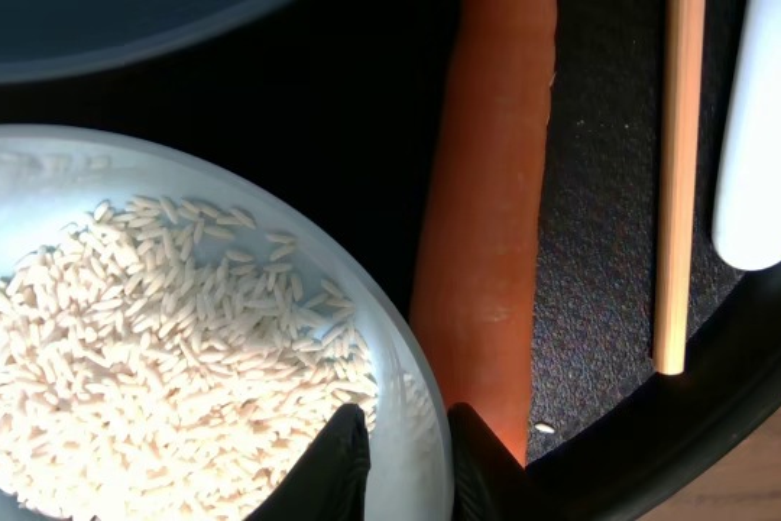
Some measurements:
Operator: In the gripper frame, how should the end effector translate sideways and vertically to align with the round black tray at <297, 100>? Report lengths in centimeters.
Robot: Aligning the claw with the round black tray at <297, 100> in the gripper's own frame takes 2.4 centimeters to the left and 5.8 centimeters up.
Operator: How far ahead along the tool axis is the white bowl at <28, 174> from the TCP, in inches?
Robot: The along-axis distance from the fingertips to the white bowl at <28, 174> works out to 0.8 inches.
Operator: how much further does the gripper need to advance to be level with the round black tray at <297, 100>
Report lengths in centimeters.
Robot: Along the tool axis, the round black tray at <297, 100> sits beyond the tool tip by 4.0 centimeters.
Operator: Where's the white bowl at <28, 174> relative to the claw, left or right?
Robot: Compared with the jaws, the white bowl at <28, 174> is off to the left.
